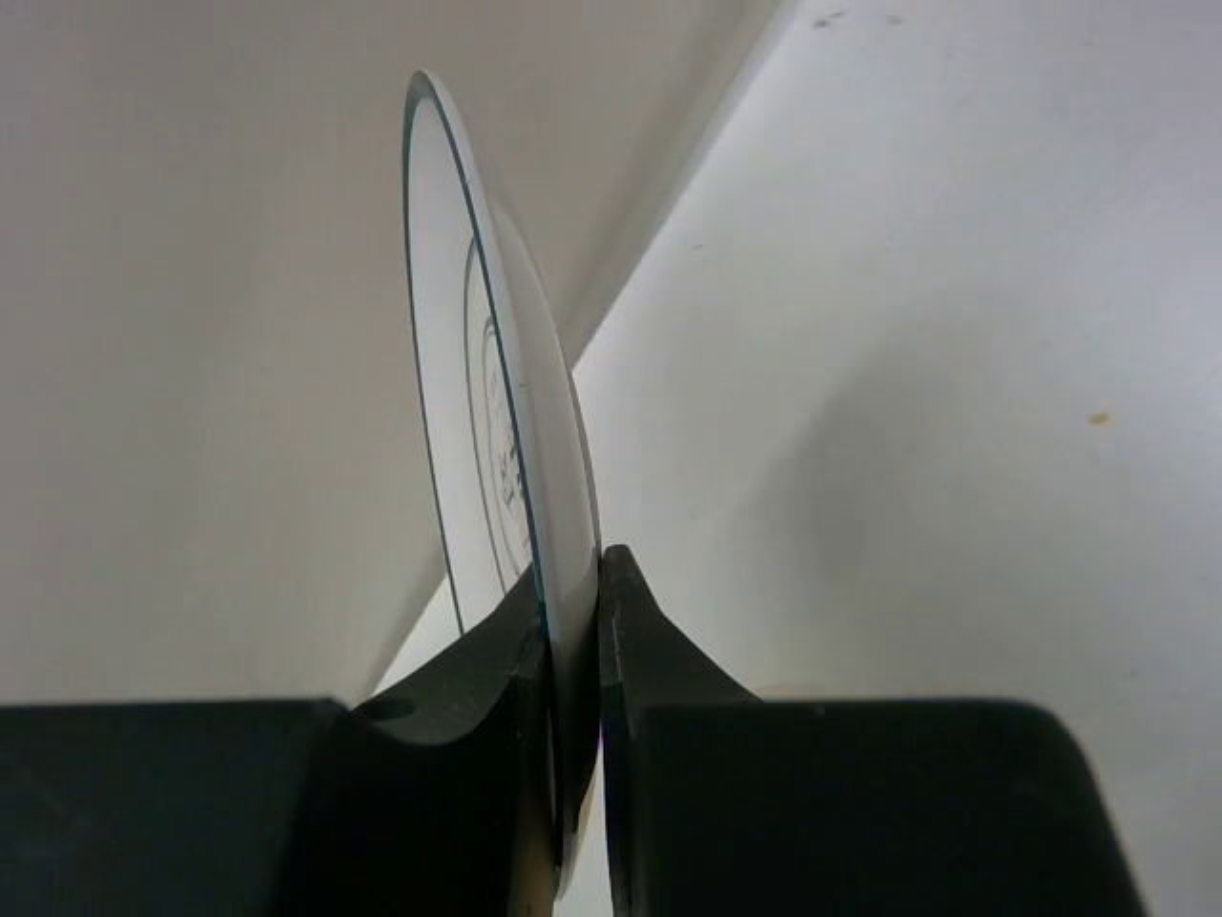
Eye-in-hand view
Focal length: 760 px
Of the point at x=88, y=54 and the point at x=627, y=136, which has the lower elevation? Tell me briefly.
Of the point at x=88, y=54 and the point at x=627, y=136, the point at x=627, y=136 is lower.
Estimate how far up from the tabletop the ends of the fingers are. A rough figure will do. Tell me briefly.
To bring its tips level with the tabletop, the hand must descend 22 cm.
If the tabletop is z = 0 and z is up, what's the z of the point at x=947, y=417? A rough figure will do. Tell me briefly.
The point at x=947, y=417 is 0 cm above the tabletop.
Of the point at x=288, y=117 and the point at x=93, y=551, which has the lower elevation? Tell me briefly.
Of the point at x=288, y=117 and the point at x=93, y=551, the point at x=288, y=117 is lower.
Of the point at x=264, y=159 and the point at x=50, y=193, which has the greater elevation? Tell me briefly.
The one that's higher is the point at x=50, y=193.
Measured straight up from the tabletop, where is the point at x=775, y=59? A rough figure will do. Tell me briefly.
The point at x=775, y=59 is 0 cm above the tabletop.
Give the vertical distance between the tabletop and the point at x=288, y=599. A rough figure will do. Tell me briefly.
Relative to the tabletop, the height of the point at x=288, y=599 is 12 cm.
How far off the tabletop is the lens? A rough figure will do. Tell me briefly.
The camera is 32 cm above the tabletop.
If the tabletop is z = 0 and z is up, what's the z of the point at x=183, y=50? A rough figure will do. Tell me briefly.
Measured up from the tabletop, the point at x=183, y=50 is at 26 cm.
